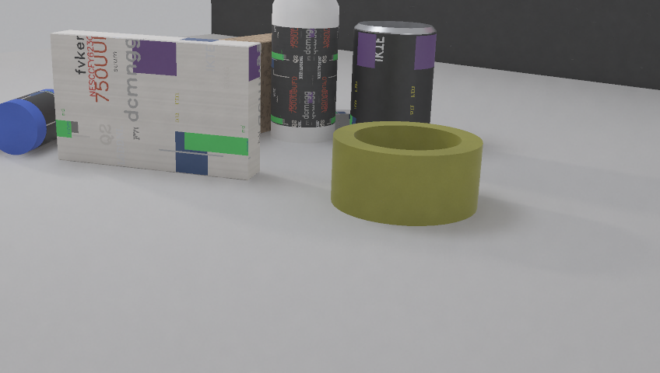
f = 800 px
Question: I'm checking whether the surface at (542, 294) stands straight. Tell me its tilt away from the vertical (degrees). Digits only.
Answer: 90

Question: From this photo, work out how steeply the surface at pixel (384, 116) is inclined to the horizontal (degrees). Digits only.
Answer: 90

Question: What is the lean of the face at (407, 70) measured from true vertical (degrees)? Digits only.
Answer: 0

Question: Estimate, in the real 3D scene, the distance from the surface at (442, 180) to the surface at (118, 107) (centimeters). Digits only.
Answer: 26.7

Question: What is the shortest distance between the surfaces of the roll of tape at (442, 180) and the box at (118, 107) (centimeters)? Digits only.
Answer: 7.0

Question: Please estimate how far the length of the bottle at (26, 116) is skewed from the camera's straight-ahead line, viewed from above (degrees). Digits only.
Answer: 8

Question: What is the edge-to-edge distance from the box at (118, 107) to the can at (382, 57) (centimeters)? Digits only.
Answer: 12.1

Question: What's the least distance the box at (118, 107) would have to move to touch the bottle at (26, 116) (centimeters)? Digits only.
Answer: 2.0

